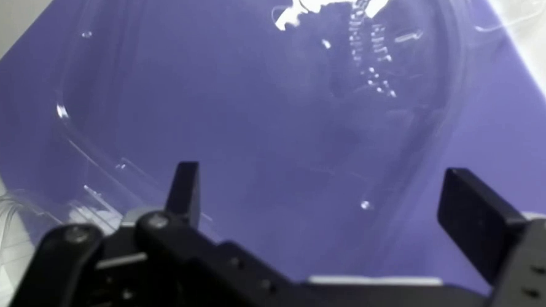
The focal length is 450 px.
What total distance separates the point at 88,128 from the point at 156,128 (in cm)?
5.7

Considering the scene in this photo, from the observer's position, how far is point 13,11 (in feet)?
0.931

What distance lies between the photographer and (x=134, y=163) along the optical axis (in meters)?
0.263

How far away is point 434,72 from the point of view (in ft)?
0.596

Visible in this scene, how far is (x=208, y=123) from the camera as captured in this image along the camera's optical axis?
233mm

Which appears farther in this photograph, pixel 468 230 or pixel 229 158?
pixel 229 158

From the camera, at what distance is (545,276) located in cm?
9.6

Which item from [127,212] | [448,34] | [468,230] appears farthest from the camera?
[127,212]

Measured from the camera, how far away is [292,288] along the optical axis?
88mm

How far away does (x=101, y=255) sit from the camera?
0.106m

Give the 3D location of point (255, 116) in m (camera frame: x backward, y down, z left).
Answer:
(-0.220, -0.018, 0.009)

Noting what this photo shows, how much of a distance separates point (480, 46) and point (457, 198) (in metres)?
0.060

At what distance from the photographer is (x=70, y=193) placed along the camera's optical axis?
0.298 metres

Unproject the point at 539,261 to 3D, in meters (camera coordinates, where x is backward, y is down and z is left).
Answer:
(-0.101, 0.023, -0.056)

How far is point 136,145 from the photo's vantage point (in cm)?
26.0

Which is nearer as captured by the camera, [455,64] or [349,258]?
[455,64]

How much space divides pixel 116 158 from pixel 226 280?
7.97 inches

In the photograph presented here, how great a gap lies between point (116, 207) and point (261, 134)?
118 mm

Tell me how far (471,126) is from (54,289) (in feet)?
0.515

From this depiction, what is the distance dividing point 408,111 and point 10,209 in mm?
298

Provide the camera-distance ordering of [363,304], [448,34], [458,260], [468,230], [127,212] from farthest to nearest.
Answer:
[127,212] → [458,260] → [448,34] → [468,230] → [363,304]

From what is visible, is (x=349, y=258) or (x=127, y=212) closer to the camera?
(x=349, y=258)

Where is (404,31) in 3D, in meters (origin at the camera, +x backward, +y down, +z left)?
(-0.183, -0.049, -0.052)
